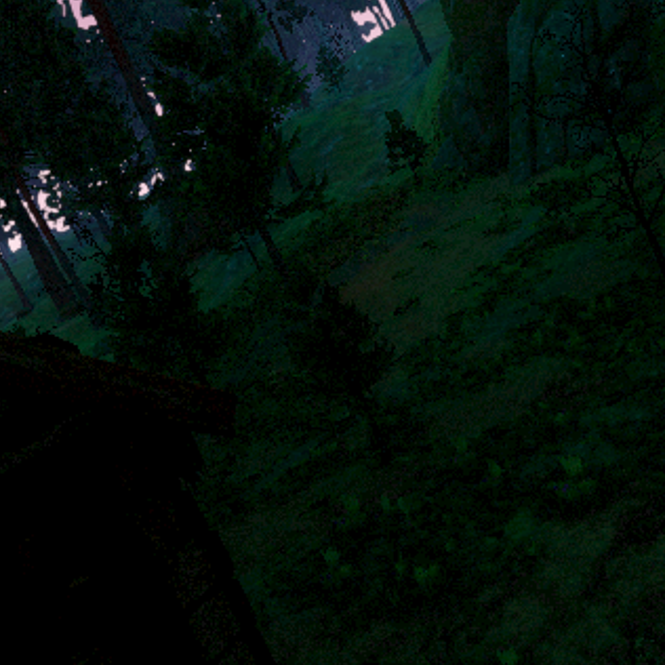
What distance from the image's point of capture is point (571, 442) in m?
9.35

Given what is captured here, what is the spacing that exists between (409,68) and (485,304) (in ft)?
208

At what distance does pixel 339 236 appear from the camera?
99.6ft

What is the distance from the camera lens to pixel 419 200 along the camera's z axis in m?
29.2

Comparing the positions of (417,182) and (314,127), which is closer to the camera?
(417,182)

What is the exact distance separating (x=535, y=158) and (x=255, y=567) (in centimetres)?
2022

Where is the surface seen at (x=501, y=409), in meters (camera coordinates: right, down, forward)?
(2.90, 1.31, 11.75)

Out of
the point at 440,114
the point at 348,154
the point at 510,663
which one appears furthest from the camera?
the point at 348,154

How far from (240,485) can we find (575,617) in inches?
346

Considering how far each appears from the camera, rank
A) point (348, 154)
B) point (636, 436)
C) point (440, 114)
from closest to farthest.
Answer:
point (636, 436) < point (440, 114) < point (348, 154)

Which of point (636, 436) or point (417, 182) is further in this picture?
point (417, 182)

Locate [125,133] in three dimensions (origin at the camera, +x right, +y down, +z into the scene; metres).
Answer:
(-14.87, -14.25, 47.27)

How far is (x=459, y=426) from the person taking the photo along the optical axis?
11856 mm

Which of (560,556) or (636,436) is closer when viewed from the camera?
(560,556)

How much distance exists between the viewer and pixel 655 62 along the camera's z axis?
2046 centimetres

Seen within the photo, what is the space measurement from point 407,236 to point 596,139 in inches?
308

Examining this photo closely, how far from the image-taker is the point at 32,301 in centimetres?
6980

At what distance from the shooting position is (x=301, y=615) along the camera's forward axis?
8.23m

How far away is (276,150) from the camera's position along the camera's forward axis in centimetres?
2620

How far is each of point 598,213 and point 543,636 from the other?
14.3m

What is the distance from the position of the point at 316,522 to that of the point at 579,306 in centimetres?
739

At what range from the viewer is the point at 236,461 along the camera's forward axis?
15.8 metres

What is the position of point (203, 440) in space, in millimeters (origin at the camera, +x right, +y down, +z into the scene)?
(-3772, 3104, 19471)
